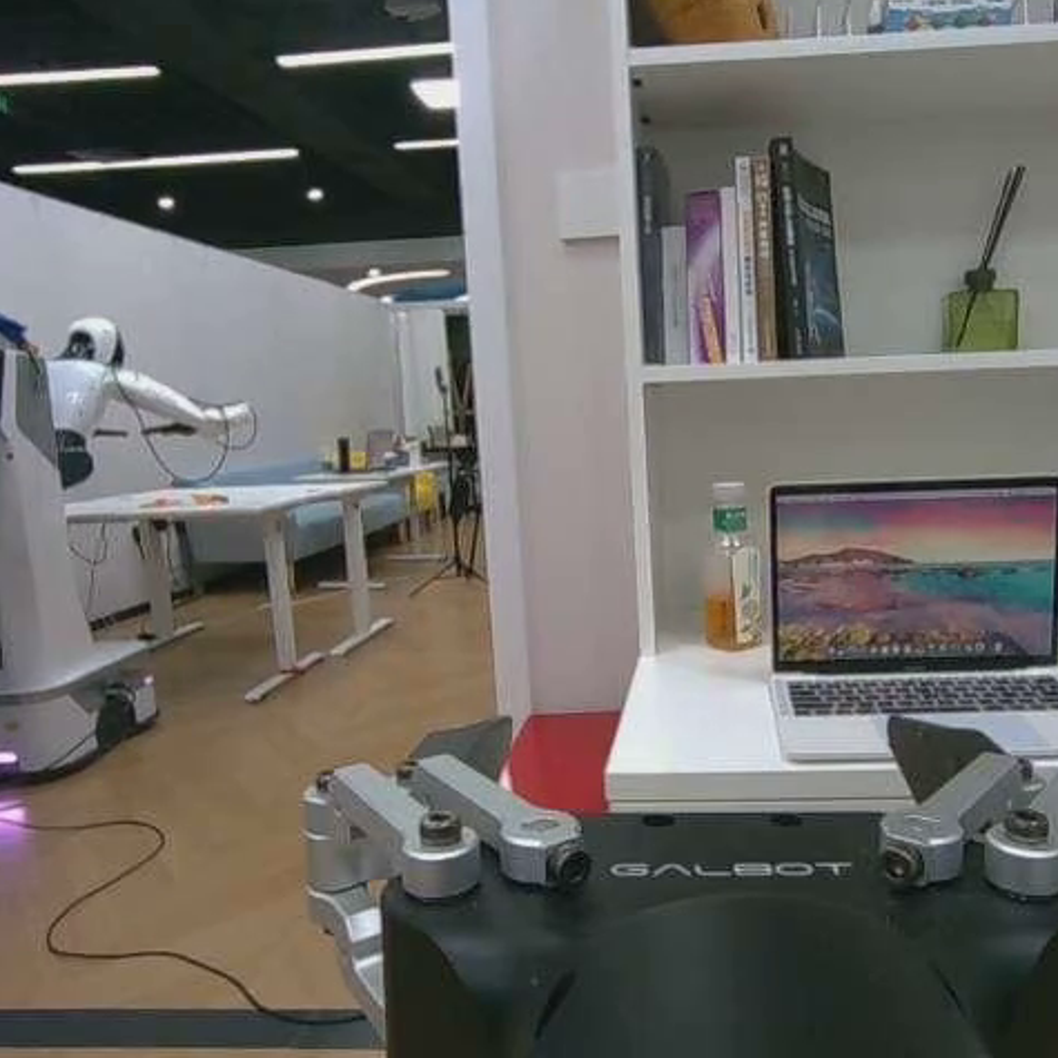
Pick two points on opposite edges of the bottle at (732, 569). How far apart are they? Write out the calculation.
Physical size ~ 20.0 cm
Endpoints: (732, 482), (732, 649)
Apparent size = 649 - 482 = 167 px
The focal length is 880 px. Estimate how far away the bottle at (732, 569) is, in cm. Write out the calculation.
Distance from the camera = focal length * physical size / apparent size = 880 * 20.0 / 167 = 105.4 cm
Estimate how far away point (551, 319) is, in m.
1.245
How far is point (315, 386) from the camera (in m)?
6.670
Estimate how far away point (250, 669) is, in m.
3.770
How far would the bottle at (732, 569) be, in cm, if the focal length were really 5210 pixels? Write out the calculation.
Distance from the camera = focal length * physical size / apparent size = 5210 * 20.0 / 167 = 624.0 cm
